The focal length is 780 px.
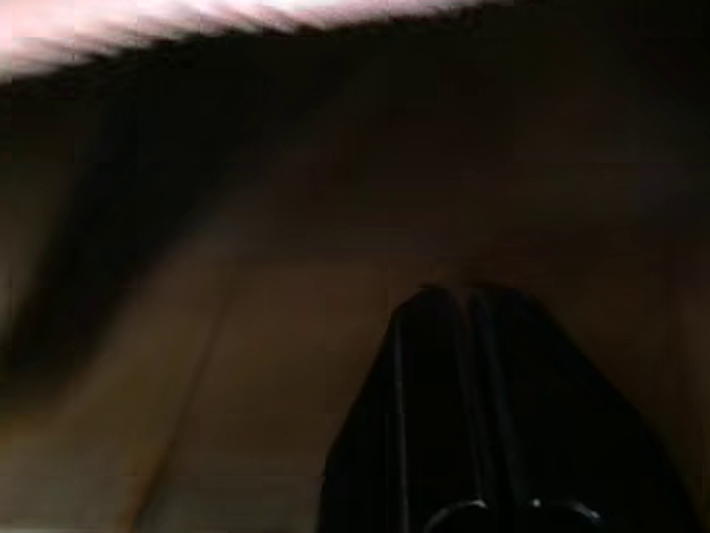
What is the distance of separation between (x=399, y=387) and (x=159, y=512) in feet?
0.134

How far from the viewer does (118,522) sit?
9.6 cm

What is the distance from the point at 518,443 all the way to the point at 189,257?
66 millimetres

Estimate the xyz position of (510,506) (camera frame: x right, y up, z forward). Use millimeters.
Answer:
(13, -19, 62)

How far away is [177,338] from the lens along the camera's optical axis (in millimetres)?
110

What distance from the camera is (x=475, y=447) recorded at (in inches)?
2.61

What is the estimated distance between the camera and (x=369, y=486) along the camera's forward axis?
2.54 inches

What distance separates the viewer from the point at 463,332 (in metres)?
0.079

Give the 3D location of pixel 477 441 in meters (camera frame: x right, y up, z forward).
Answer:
(0.011, -0.015, 0.067)

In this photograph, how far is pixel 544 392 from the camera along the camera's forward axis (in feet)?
0.230

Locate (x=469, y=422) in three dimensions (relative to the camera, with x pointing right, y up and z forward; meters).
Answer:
(0.010, -0.014, 0.068)

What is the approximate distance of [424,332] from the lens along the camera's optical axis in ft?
0.260

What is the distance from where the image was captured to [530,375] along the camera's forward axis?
2.83 inches

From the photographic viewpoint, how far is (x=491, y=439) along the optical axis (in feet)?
0.221
